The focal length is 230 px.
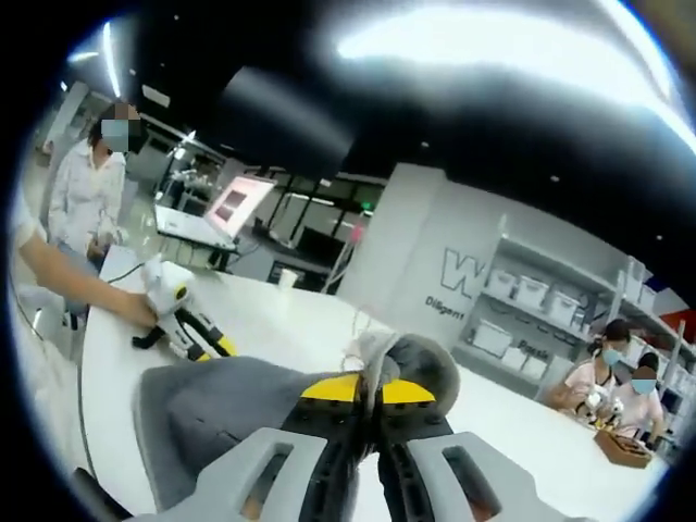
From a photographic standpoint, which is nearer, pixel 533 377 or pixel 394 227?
pixel 533 377

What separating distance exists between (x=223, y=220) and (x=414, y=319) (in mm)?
2432

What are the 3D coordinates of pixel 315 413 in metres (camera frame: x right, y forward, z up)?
(-0.015, 0.068, -0.050)

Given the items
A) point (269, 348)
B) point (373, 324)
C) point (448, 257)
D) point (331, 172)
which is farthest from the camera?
point (448, 257)

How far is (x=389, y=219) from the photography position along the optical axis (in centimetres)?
288.8

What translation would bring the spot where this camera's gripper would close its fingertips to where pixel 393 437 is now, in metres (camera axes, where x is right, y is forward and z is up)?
(-0.001, -0.069, 0.002)

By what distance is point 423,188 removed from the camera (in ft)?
9.13

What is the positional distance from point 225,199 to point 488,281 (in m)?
2.19

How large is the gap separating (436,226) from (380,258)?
0.82 metres

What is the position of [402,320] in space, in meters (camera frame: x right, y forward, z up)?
(0.522, 2.751, -0.611)

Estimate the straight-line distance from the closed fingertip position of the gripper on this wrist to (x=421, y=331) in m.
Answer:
2.70

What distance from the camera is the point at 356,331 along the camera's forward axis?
87.1 cm

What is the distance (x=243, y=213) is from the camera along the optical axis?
64.8 centimetres

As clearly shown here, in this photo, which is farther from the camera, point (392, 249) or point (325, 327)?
point (392, 249)

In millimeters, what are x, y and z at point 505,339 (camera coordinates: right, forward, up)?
(1415, 1863, -679)

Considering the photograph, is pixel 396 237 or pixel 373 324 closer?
pixel 373 324

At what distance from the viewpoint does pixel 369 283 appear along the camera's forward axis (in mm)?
2843

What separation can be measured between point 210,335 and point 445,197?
299.6 cm

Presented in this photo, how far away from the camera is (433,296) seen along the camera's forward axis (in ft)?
8.69

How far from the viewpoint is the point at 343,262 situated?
2.94 metres

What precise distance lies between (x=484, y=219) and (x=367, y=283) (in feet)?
5.53

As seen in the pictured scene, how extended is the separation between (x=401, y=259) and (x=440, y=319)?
2.821 feet

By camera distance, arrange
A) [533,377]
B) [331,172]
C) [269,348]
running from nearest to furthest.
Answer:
1. [269,348]
2. [331,172]
3. [533,377]

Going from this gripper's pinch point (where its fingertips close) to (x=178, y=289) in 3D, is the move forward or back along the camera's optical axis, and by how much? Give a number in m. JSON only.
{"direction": "forward", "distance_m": 0.121}

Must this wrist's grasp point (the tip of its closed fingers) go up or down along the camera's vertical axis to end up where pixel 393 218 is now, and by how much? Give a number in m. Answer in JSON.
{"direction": "up", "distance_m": 0.723}

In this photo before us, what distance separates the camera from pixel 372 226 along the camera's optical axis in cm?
294.9

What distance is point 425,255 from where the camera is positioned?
9.041 ft
